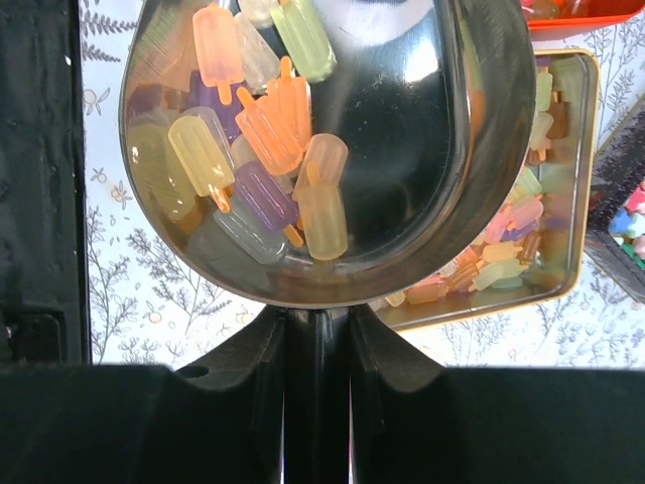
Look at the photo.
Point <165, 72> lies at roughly 4.8 inches from the camera.
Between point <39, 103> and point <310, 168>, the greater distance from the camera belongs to point <39, 103>.
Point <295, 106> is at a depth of 4.8 inches.
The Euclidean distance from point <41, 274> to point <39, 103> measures 4.6 inches.
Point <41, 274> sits 10.9 inches from the camera.
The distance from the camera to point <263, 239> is 4.9 inches.
